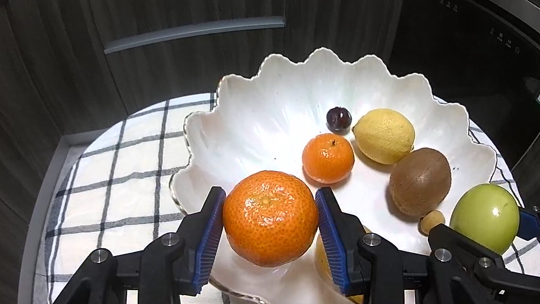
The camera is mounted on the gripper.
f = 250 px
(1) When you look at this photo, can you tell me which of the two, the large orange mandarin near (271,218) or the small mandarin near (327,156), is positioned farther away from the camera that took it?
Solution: The small mandarin.
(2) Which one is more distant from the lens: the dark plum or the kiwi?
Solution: The dark plum.
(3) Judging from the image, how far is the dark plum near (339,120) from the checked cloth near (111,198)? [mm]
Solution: 257 mm.
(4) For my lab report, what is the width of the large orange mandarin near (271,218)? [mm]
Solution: 42 mm.
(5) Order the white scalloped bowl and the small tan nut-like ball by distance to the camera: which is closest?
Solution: The small tan nut-like ball.
